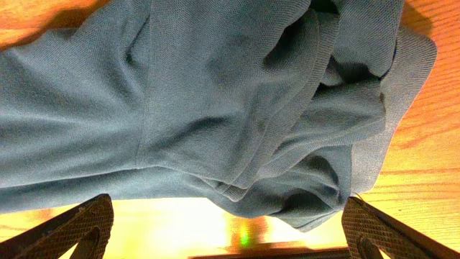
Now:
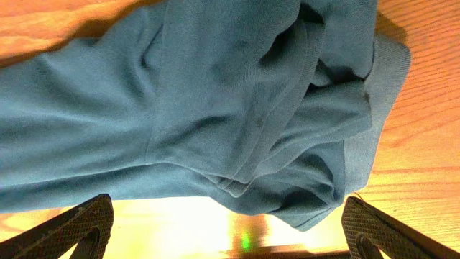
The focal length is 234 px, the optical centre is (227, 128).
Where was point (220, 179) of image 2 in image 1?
[217, 183]
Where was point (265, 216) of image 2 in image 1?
[265, 217]
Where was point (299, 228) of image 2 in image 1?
[300, 229]
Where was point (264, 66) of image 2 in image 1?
[268, 66]
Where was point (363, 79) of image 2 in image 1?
[379, 78]
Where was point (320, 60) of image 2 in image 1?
[332, 56]
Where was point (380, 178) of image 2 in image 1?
[387, 179]
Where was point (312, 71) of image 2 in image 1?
[323, 70]
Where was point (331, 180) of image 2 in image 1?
[336, 183]
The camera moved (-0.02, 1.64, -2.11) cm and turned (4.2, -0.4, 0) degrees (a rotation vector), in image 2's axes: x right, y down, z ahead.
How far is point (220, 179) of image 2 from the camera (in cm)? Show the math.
Same point in image 1: (217, 183)
Lens distortion: small
Corrected for the turn = (217, 183) rotated by (-4.2, 0.4, 0) degrees = (218, 201)
Parallax in y = 201 - 179 = 22 px
Pixels from centre = 201 - 128 = 73 px
Depth = (focal length * move down - pixels from centre * move ahead) / parallax = (234 * 1.64 - 73 * (-2.11)) / 22 = (383.76 - (-154.03)) / 22 = 537.79 / 22 = 24.4 cm
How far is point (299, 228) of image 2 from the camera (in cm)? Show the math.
Same point in image 1: (300, 229)
Lens distortion: small
Corrected for the turn = (300, 229) rotated by (-4.2, 0.4, 0) degrees = (304, 250)
Parallax in y = 250 - 228 = 22 px
Pixels from centre = 250 - 128 = 122 px
Depth = (focal length * move down - pixels from centre * move ahead) / parallax = (234 * 1.64 - 122 * (-2.11)) / 22 = (383.76 - (-257.42)) / 22 = 641.18 / 22 = 29.1 cm
